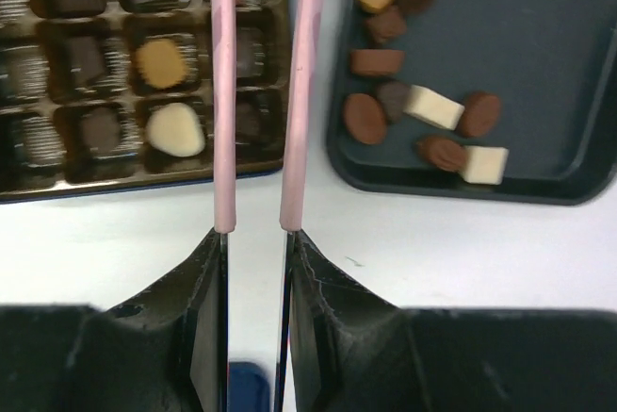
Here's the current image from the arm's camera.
### Find the true width of the chocolate at pixel column 365, row 117. Give it in cm. Leave out the unit.
2.9

### distance camera the chocolate at pixel column 365, row 117
Give it in cm. Leave out the unit.
27.4

### Depth of the black tray at pixel column 539, row 34 from the viewer? Give it in cm. Leave out the unit.
29.8

